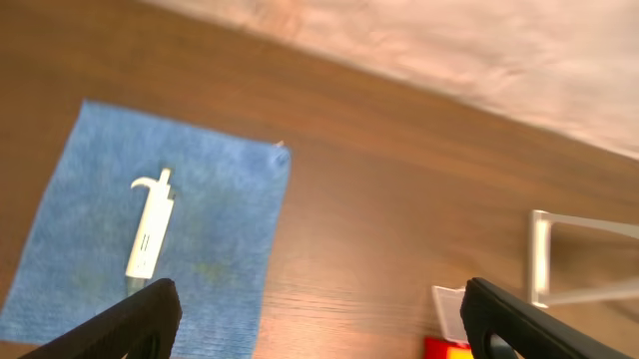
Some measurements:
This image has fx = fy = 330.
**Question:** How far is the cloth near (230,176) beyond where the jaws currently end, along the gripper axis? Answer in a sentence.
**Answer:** The approach depth from the fingertips to the cloth near (230,176) is about 13.3 in.

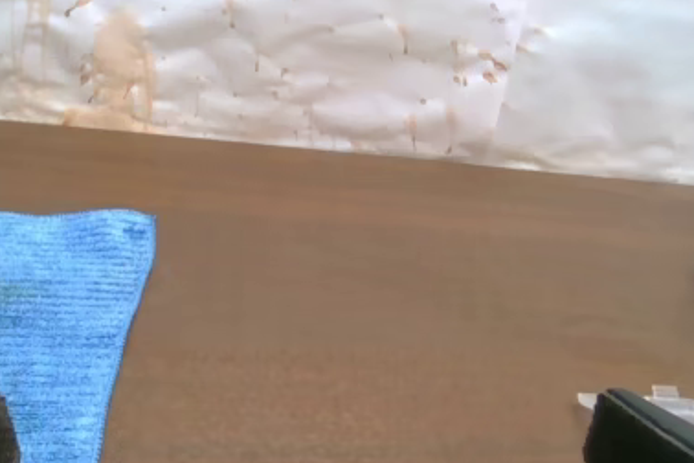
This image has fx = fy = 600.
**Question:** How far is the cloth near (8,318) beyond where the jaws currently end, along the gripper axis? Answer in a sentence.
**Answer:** The approach depth from the fingertips to the cloth near (8,318) is about 7.9 in.

